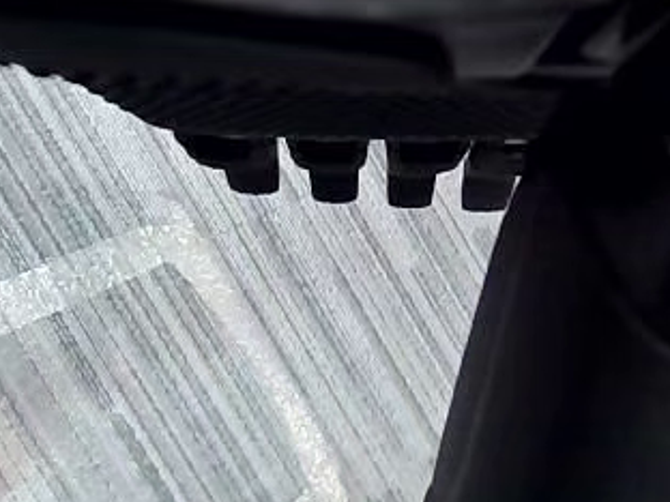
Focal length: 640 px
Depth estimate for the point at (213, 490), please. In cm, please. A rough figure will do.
57 cm

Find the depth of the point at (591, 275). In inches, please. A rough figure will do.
2 in

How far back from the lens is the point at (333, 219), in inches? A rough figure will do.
25 in

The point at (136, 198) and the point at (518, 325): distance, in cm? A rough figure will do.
57 cm

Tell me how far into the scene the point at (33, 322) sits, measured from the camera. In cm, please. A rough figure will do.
55 cm

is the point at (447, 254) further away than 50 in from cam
nope

